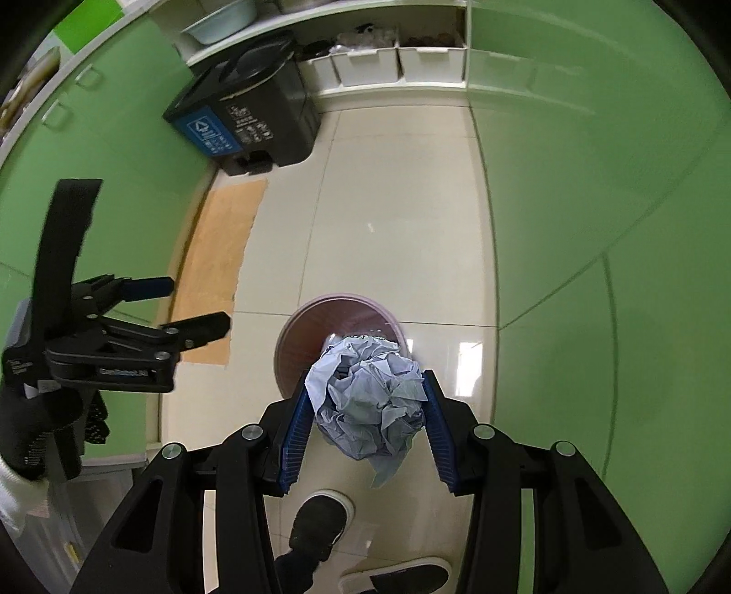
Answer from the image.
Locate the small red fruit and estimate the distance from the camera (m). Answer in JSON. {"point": null, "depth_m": null}
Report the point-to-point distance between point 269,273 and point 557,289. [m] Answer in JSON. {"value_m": 0.664}
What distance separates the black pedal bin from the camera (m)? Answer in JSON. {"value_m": 0.568}
